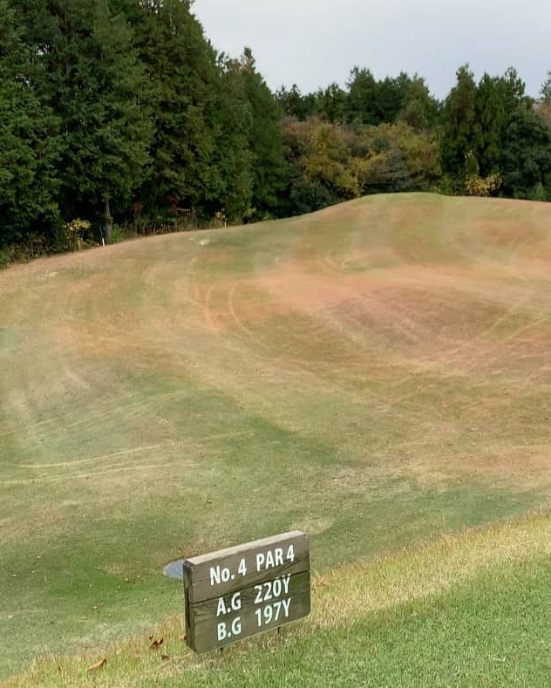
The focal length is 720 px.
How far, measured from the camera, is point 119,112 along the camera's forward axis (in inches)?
1109

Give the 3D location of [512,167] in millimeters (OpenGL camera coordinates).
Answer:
(14340, 10666, -43371)

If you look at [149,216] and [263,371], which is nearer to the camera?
[263,371]

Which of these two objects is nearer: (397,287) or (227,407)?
(227,407)

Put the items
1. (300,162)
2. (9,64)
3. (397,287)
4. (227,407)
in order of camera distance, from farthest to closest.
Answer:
(300,162) > (9,64) > (397,287) > (227,407)

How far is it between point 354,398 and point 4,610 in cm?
751

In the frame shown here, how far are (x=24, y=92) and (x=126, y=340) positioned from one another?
13807mm

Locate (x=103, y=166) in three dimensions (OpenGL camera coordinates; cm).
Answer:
(-672, 694, -2808)

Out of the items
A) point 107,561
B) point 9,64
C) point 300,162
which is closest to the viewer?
point 107,561

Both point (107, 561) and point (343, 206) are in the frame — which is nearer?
point (107, 561)

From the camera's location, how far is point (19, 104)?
84.2ft

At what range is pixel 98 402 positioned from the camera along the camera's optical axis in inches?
531

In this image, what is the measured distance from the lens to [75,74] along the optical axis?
27.7 metres

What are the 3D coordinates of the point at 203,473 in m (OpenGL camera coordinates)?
(-1.02, -1.84, -10.12)

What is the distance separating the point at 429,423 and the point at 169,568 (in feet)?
18.4

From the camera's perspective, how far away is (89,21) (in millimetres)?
28023

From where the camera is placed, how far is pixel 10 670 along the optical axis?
5.15m

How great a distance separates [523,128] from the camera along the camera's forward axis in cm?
4285

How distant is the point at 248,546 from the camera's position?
12.4 ft

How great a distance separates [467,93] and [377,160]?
6.65 metres

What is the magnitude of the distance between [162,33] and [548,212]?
61.7ft

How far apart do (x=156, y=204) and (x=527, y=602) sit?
3144 centimetres

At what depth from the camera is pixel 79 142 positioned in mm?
27518
